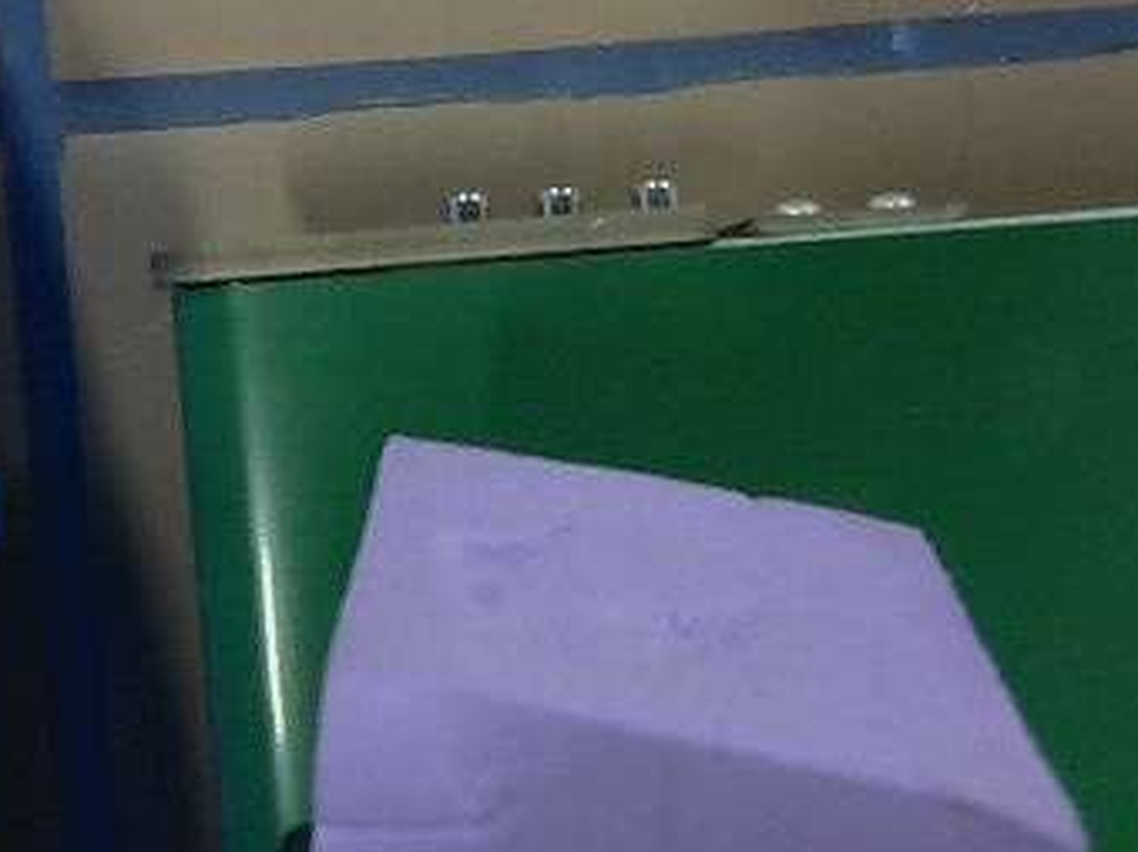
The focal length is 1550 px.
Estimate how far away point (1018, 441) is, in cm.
22.8
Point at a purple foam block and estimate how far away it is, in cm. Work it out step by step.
Pixel: (696, 816)
Edge pixels: (317, 796), (1062, 796)
Size in the image = 1062 - 317 = 745 px
Actual size ≈ 6.0 cm
Depth = focal length * actual size / size in the image = 1550 * 6.0 / 745 = 12.5 cm
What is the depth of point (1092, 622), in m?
0.229
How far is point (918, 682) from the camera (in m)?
0.136
